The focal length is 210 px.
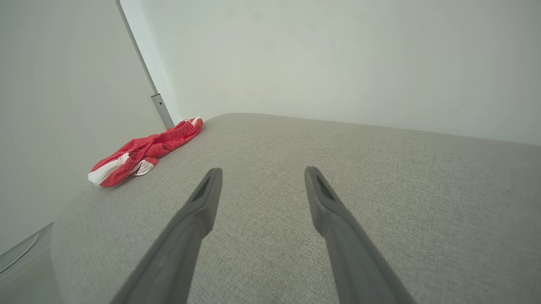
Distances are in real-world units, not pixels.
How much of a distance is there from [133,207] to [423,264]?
1.166 ft

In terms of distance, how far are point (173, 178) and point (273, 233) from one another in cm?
21.2

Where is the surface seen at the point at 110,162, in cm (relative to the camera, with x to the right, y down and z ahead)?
(-28.5, -0.8, 36.2)

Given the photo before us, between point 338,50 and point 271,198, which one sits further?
point 338,50

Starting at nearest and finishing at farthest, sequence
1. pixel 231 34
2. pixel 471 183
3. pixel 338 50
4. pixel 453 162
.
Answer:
pixel 471 183 → pixel 453 162 → pixel 338 50 → pixel 231 34

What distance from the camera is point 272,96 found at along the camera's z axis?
0.690 m

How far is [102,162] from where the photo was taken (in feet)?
1.228

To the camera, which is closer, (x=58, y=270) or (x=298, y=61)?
(x=58, y=270)

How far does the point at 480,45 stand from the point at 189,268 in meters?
0.557

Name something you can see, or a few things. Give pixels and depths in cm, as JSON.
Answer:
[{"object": "garment", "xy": [143, 152], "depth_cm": 39.5}]

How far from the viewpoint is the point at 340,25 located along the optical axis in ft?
1.569

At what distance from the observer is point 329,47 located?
515mm

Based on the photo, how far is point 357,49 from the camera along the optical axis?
480 mm

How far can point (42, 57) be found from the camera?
669 mm

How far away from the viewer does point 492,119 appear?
390 millimetres

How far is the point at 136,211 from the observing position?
296mm

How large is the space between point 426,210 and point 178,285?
0.219 m

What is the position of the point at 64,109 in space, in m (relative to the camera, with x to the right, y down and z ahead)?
(-0.770, -0.216, 0.740)
